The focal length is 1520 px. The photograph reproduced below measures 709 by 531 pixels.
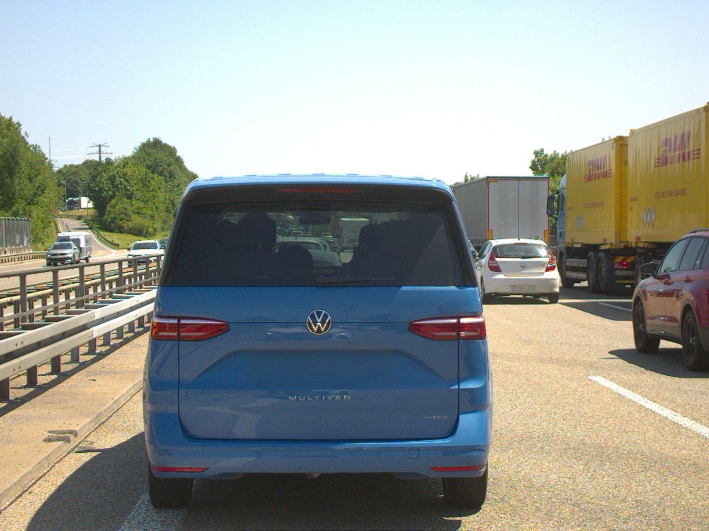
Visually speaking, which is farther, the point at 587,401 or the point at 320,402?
the point at 587,401

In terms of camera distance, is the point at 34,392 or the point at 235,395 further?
the point at 34,392

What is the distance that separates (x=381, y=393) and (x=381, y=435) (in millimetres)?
216

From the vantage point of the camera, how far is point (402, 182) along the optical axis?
27.4 ft

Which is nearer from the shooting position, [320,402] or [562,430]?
[320,402]

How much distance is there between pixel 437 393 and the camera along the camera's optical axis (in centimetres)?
777

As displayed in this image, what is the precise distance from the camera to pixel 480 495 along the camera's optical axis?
7.83m

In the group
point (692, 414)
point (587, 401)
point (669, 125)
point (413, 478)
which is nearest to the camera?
point (413, 478)

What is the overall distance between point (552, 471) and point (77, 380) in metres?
6.65

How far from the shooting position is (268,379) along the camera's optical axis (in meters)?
7.75

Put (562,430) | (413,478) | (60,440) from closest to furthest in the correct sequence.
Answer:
(413,478), (60,440), (562,430)

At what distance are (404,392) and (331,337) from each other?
47 cm

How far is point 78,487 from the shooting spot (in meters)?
9.32

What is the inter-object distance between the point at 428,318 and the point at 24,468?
3.20m

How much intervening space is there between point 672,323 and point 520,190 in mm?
43682

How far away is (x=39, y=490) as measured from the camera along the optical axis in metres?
9.07

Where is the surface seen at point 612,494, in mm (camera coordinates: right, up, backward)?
(1548, -1372, -9151)

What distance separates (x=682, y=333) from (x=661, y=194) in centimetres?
1572

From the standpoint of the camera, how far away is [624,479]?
9.77 m

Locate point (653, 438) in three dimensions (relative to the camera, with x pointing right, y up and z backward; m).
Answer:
(2.31, -1.32, -11.72)

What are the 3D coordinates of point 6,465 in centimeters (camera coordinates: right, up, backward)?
(-222, -127, -968)

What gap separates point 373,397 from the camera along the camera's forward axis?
7.72 meters

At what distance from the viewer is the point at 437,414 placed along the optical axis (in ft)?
25.5
